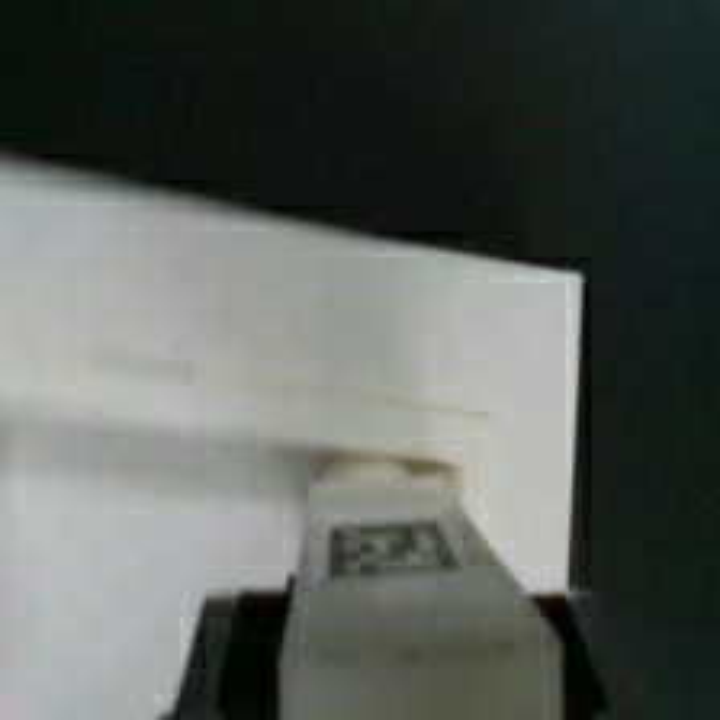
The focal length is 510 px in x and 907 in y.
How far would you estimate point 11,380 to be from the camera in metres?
0.112

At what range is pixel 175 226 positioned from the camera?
11.3cm

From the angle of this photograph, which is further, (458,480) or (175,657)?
(175,657)

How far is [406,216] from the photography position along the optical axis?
0.475 feet

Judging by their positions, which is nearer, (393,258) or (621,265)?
(393,258)

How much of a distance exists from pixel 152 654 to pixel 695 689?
0.541ft

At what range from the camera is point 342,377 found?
11.7 cm

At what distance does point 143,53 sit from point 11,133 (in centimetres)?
3.7

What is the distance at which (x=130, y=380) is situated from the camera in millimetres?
114

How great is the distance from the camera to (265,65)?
0.140 meters

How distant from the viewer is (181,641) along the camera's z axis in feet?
0.475

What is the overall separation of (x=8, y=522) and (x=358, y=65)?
120mm

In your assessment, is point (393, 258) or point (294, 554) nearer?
point (393, 258)

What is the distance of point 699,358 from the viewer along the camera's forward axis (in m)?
0.154

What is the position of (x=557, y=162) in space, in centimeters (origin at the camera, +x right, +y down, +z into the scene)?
(5.6, -3.1, 14.8)

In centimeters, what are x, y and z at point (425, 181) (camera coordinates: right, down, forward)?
(1.7, -2.8, 14.5)

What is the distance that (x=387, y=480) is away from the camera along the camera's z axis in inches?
4.75

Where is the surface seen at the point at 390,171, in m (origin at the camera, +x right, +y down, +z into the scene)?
(0.007, -0.029, 0.144)

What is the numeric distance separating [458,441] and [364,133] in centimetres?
5.6

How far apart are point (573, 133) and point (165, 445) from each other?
126mm
